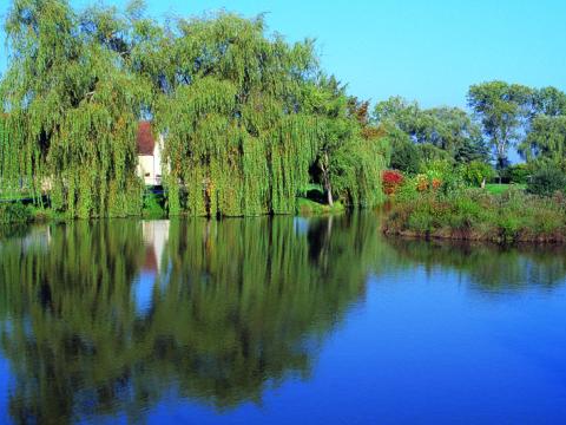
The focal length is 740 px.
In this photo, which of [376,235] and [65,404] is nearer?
[65,404]

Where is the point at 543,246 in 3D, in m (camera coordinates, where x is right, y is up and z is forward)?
(8.38, -1.08, 23.44)

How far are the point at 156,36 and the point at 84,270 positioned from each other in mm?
17746

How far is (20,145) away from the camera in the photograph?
97.6 ft

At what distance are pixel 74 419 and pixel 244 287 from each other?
7.86 meters

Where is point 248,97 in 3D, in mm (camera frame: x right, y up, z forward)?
(-1546, 5128, 33055)

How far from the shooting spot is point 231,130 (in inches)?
1250

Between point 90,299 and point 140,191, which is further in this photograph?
point 140,191

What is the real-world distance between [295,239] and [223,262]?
644 cm

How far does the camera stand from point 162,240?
955 inches

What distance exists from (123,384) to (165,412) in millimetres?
1163

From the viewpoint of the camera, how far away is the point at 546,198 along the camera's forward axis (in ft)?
87.0

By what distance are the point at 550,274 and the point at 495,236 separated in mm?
6528

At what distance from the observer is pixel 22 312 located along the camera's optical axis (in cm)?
1358

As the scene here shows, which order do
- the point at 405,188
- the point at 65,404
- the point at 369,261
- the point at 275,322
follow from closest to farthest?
the point at 65,404
the point at 275,322
the point at 369,261
the point at 405,188

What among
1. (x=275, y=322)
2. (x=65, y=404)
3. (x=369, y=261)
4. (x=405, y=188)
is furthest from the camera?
(x=405, y=188)

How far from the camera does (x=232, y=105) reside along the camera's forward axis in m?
32.0

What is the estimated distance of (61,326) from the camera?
1243cm

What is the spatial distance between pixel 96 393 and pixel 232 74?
976 inches

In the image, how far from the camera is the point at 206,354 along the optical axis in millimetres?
10692

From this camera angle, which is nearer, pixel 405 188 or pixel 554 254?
pixel 554 254

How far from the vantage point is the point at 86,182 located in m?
30.1

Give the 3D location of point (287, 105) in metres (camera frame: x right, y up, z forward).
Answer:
(0.20, 4.97, 34.44)
